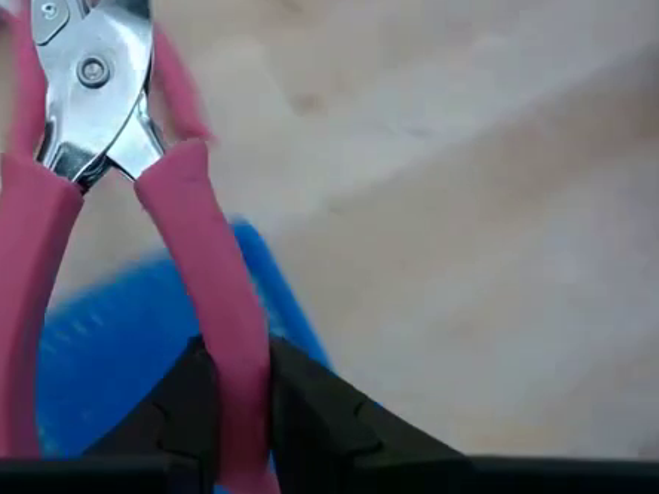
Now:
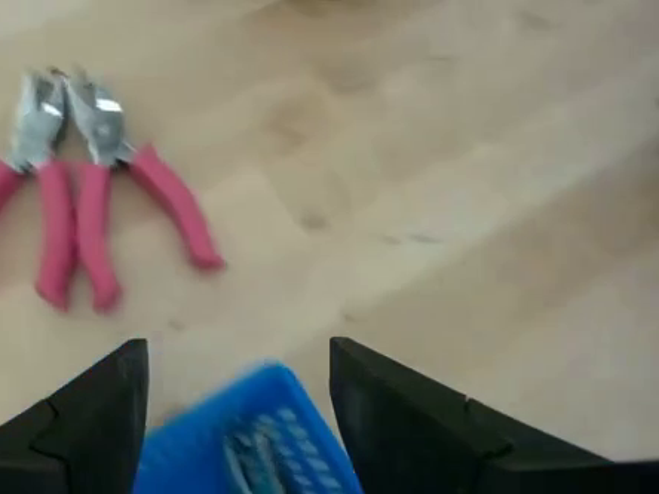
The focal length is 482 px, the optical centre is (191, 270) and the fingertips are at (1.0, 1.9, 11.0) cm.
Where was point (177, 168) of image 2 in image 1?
[168, 32]
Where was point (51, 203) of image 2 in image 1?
[25, 57]
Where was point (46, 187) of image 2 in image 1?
[18, 38]
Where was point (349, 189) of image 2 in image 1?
[344, 71]
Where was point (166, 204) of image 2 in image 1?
[155, 71]
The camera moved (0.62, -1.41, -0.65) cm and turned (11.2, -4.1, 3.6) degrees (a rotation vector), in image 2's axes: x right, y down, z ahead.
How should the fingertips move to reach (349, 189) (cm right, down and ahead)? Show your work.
Same point in image 1: (344, 71)
Lens distortion: small
Corrected for the turn = (344, 71) rotated by (-11.2, 4.1, -3.6) degrees = (363, 161)
Shift in y = 161 - 189 = -28 px
Pixels from centre = 161 - 270 = -109 px
Depth = (focal length * move down - pixels from centre * move ahead) / shift = (482 * (-1.41) - (-109) * (-0.65)) / (-28) = (-679.62 - 70.85) / (-28) = -750.47 / (-28) = 26.8 cm
Right of the camera = (x - centre x) * depth / focal length = (349 - 191) * 26.8 / 482 = 8.8 cm
Down from the camera = (y - centre y) * depth / focal length = (189 - 270) * 26.8 / 482 = -4.5 cm
Offset = (right, down, depth) - fingertips = (8.8, -4.5, 26.8) - (1.0, 1.9, 11.0) = (7.8, -6.4, 15.8) cm
Between the fingers? no
